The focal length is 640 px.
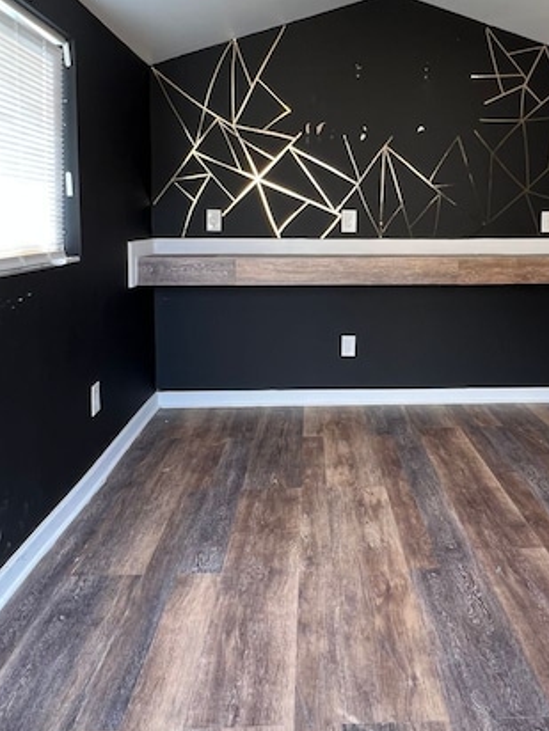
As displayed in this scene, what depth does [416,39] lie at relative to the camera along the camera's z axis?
3.41 meters

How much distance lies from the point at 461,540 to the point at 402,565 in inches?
10.8

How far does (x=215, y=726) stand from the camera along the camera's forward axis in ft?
5.27

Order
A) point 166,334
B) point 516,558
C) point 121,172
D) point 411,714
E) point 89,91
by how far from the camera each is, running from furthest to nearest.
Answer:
point 166,334 > point 121,172 > point 89,91 > point 516,558 > point 411,714

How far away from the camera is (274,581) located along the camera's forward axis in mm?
2167

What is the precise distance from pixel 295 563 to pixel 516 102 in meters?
2.86

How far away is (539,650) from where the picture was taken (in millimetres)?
1772

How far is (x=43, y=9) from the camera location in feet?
6.96

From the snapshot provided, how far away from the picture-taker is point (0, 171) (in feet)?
6.68

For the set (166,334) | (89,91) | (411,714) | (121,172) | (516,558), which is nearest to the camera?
(411,714)

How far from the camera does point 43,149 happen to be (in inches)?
92.4

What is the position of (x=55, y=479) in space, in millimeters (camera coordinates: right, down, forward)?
(-770, 377, 2502)

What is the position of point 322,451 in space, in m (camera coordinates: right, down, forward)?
(0.25, 0.38, 3.21)

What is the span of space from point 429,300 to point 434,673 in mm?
2395

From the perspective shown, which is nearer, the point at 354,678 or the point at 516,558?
the point at 354,678

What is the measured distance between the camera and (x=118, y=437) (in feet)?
10.5

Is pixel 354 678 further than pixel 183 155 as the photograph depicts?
No

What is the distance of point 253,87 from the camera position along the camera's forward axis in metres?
3.48

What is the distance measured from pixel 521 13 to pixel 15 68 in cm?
255

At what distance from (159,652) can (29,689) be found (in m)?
0.31

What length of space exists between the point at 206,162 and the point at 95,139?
0.97 metres

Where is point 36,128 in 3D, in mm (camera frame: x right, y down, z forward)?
(-846, -869, 2273)
